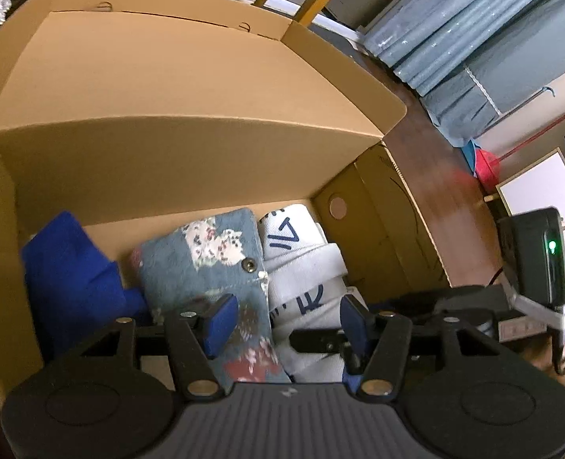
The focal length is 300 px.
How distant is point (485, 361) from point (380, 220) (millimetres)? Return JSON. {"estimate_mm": 271}
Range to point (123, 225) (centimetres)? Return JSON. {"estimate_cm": 23.0}
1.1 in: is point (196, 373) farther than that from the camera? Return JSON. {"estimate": true}
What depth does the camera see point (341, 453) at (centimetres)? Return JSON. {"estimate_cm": 4.1}
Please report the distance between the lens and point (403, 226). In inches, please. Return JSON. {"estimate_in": 11.8}
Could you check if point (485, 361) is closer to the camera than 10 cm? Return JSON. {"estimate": true}
